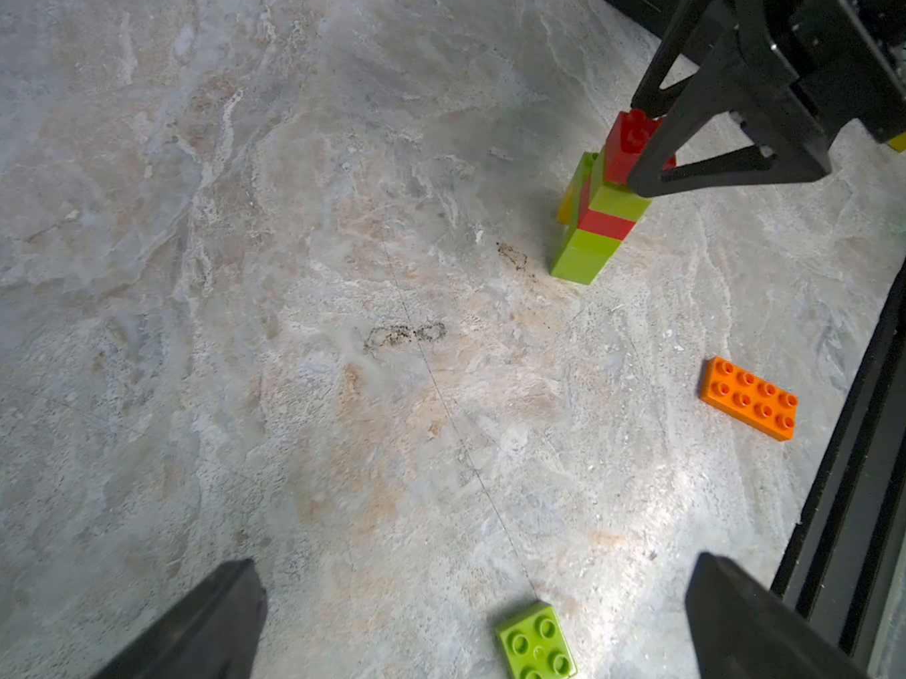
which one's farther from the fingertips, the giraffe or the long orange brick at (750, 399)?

long orange brick

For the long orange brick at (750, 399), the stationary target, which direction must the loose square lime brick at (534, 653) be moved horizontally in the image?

right

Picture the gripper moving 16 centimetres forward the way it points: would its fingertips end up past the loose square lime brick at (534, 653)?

yes

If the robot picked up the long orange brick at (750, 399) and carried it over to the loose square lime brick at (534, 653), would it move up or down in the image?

down

